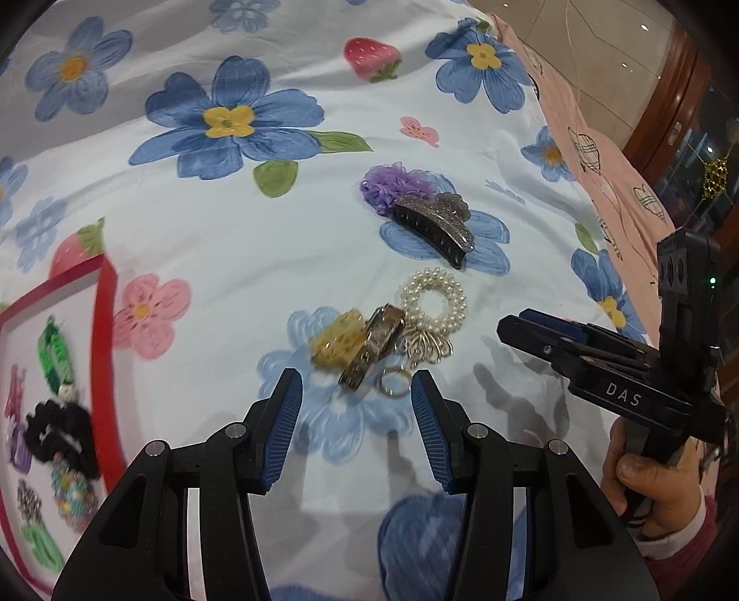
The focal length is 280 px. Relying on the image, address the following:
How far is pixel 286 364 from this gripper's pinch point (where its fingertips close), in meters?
0.071

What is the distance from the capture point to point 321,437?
16.2 cm

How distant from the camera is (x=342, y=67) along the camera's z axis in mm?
367

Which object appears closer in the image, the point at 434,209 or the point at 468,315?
the point at 468,315

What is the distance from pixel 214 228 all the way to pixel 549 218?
486 mm

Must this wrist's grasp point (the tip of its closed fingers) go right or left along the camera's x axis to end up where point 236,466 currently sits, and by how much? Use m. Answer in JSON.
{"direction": "left", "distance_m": 0.033}

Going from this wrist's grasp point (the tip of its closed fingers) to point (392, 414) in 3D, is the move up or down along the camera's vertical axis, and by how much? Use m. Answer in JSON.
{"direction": "down", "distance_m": 0.039}

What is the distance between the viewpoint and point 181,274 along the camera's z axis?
203 millimetres

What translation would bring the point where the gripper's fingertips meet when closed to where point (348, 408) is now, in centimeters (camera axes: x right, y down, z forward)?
(-0.5, 3.3, 4.6)

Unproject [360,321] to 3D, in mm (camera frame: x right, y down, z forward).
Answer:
(2, 11, 188)

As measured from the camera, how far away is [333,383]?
18.4 centimetres

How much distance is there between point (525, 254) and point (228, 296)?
0.327 m

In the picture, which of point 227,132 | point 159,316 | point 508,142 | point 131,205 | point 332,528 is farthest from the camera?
point 508,142

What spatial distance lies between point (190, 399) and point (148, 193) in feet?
0.758

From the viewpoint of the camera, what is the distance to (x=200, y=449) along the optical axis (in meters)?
0.071

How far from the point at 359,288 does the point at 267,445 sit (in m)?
0.164

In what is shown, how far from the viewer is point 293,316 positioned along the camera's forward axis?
203 millimetres

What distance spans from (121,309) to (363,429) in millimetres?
213

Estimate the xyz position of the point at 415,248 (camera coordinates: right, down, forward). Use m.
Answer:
(0.056, -0.052, 0.261)

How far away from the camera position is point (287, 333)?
0.641 feet

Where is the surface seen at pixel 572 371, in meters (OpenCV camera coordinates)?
(0.112, 0.035, 0.113)

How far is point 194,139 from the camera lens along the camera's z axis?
0.288 metres

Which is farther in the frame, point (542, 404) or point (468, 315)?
point (468, 315)

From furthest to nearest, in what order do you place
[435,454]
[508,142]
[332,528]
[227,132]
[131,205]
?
[508,142] → [227,132] → [131,205] → [332,528] → [435,454]

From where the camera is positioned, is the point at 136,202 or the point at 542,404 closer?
the point at 542,404

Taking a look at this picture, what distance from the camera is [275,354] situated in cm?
18.6

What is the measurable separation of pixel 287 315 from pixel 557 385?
0.772 ft
